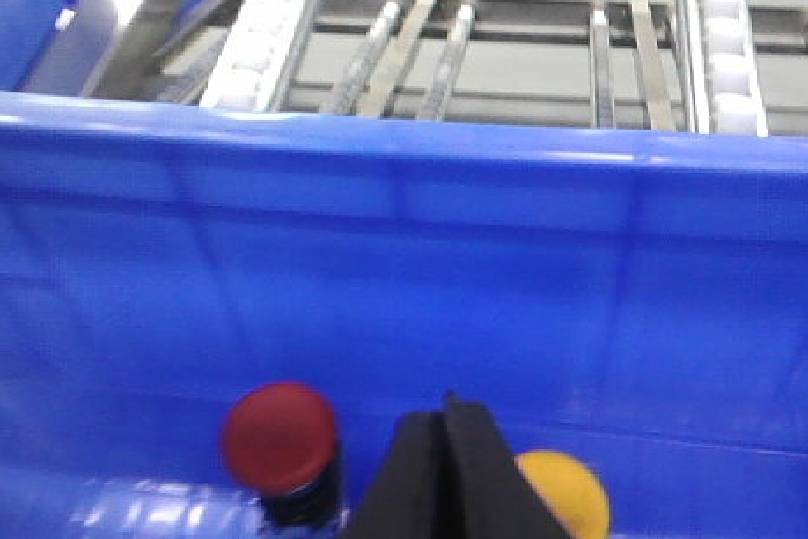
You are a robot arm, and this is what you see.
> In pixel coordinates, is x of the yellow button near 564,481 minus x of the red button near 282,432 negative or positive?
positive
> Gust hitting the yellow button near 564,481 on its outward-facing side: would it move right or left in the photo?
left
